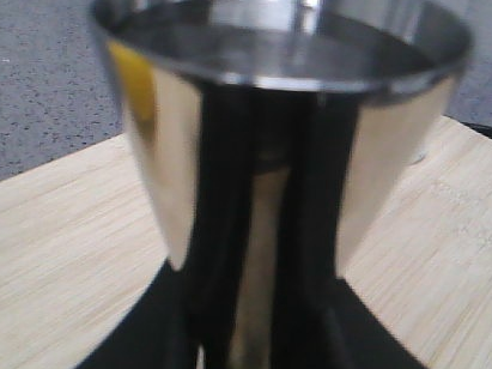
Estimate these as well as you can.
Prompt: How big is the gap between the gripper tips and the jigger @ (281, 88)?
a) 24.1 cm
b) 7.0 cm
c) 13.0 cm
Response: b) 7.0 cm

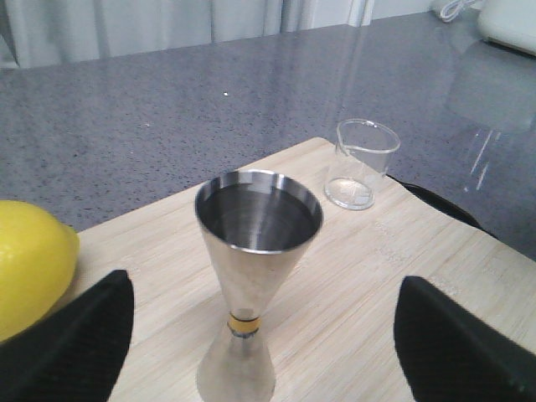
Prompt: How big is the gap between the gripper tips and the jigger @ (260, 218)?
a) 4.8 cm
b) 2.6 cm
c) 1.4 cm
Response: a) 4.8 cm

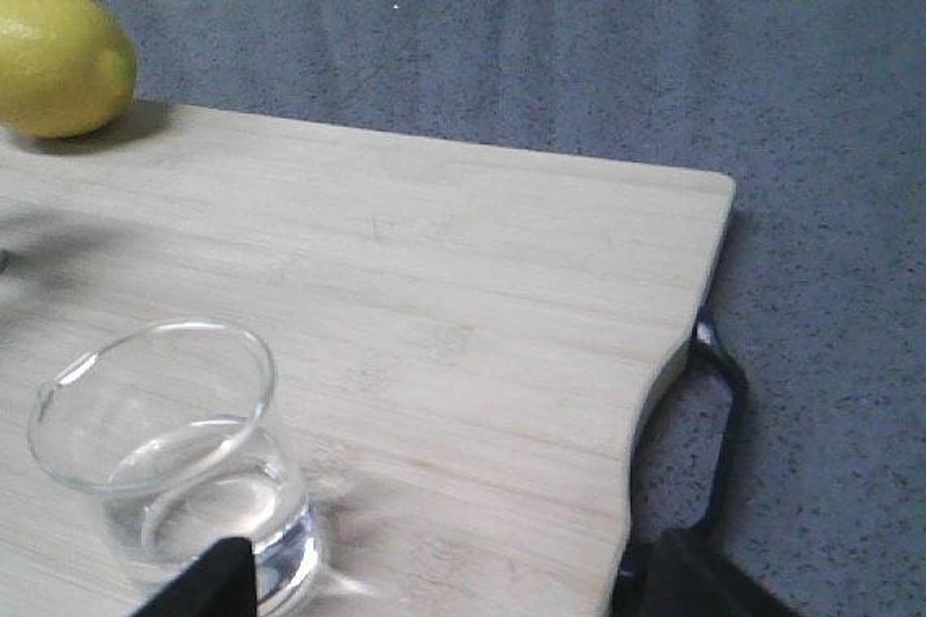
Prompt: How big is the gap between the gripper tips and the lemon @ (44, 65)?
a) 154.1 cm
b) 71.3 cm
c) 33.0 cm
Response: c) 33.0 cm

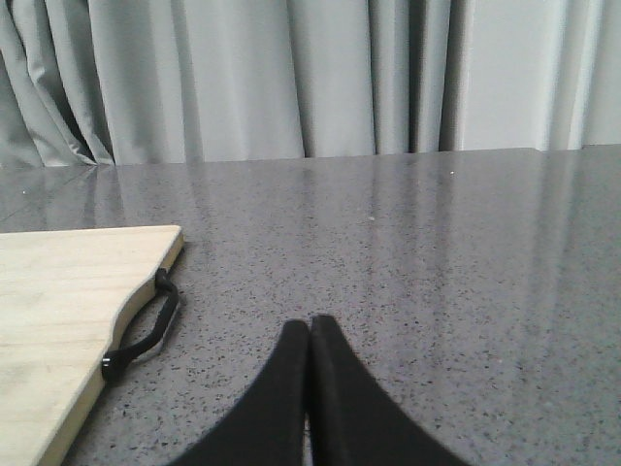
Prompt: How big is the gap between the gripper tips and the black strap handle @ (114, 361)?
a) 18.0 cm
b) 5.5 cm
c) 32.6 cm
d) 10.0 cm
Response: a) 18.0 cm

